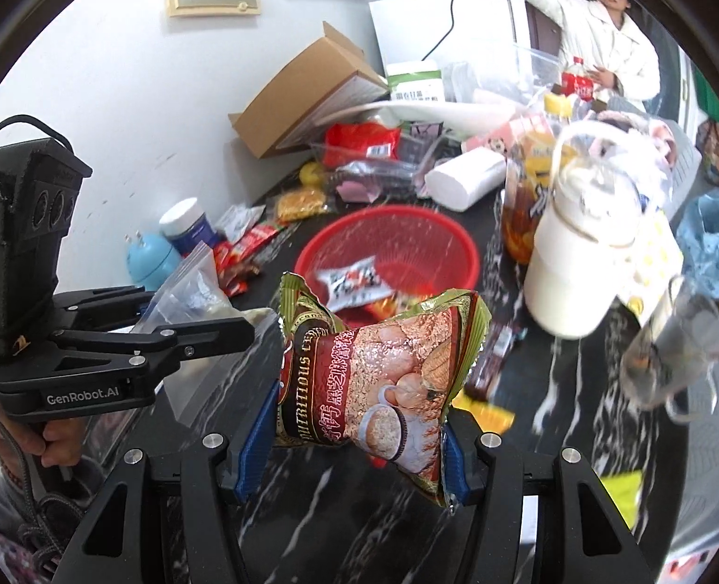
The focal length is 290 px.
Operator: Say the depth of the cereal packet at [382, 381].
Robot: 8.2 cm
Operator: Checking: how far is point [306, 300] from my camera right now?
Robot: 12.2 cm
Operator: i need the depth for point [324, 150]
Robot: 44.7 cm
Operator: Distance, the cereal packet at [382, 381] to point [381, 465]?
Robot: 15.9 cm
